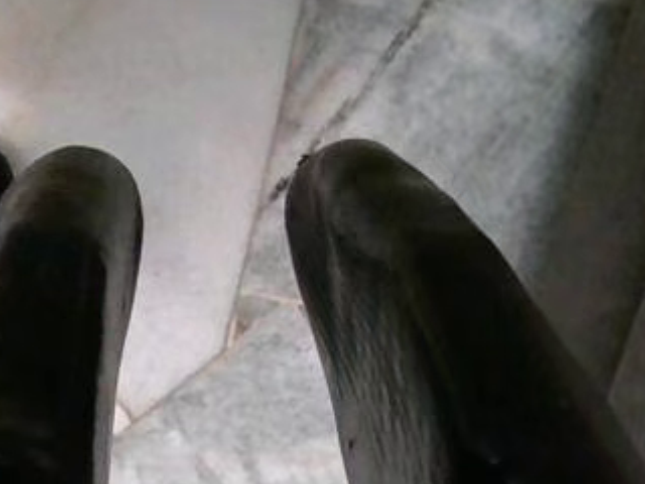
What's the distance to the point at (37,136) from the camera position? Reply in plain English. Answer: The point at (37,136) appears at a camera distance of 57.0 cm.
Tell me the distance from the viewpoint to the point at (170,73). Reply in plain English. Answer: The point at (170,73) is at a depth of 59.4 cm.
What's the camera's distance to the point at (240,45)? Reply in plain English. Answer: In this image, the depth of the point at (240,45) is roughly 60.8 cm.
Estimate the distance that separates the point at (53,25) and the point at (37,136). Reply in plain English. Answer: Measured point to point, the point at (53,25) and the point at (37,136) are 8.0 cm apart.
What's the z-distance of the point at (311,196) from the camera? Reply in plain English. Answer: By my estimate, the point at (311,196) is 9.3 cm from the camera.
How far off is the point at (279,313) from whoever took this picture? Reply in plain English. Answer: The distance from the camera to the point at (279,313) is 63.0 cm.
